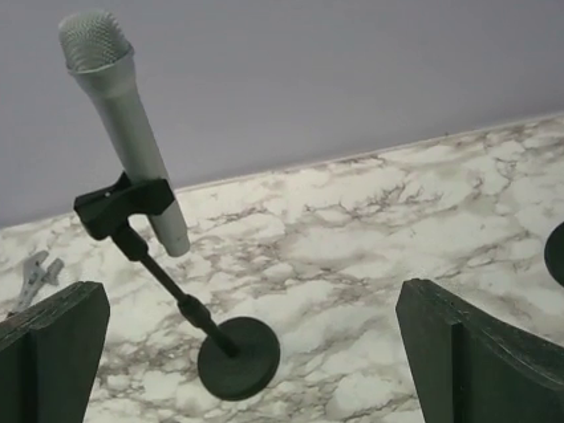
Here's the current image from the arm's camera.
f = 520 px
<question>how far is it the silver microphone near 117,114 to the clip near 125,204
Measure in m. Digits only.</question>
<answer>0.082</answer>
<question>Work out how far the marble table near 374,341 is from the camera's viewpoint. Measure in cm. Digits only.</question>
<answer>61.6</answer>
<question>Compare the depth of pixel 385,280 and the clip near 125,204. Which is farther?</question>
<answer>pixel 385,280</answer>
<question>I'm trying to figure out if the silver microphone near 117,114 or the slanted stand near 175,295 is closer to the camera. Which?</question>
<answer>silver microphone</answer>
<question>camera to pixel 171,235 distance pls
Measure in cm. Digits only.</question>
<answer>48.4</answer>
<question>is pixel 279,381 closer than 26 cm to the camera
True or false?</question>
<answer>False</answer>
